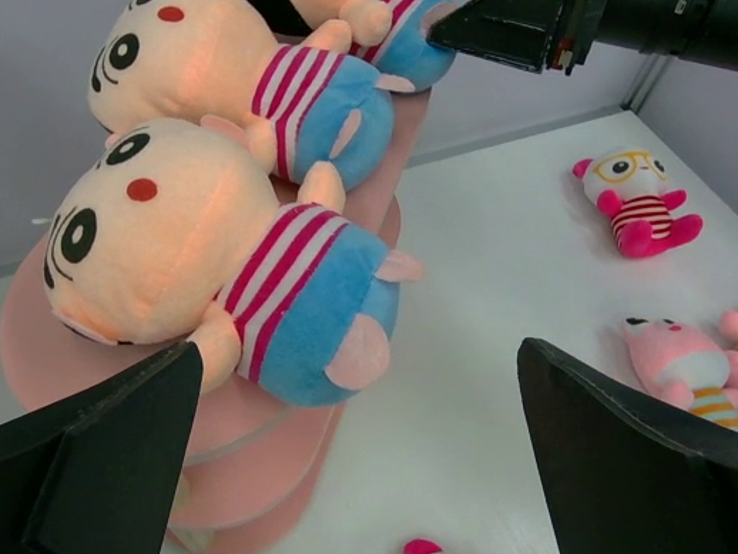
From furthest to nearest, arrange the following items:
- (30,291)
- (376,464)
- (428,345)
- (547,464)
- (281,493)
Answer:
1. (428,345)
2. (376,464)
3. (281,493)
4. (30,291)
5. (547,464)

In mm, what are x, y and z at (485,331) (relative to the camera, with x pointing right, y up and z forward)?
(151, -71, 730)

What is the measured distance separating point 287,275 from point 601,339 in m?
0.616

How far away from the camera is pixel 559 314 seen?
756 millimetres

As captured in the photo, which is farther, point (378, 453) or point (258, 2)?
point (378, 453)

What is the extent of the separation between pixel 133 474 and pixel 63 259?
154mm

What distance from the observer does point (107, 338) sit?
239 mm

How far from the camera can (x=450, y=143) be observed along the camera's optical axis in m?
0.922

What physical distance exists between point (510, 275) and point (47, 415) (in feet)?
2.422

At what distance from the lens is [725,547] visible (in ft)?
0.212

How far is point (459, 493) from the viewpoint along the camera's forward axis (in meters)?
0.608

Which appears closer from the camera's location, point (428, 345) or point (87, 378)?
point (87, 378)

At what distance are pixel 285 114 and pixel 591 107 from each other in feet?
2.839

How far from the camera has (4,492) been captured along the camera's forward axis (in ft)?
0.223

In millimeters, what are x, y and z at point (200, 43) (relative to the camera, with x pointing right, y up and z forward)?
(-91, 125, 295)

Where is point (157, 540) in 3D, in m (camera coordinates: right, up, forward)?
(-0.046, -0.057, 0.117)

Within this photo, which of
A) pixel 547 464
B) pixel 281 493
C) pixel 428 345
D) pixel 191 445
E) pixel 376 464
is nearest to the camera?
pixel 547 464

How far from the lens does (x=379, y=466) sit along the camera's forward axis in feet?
2.021

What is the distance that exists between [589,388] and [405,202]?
751 millimetres

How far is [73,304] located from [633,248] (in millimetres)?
749

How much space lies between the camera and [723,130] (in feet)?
3.032

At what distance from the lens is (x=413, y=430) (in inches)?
25.35
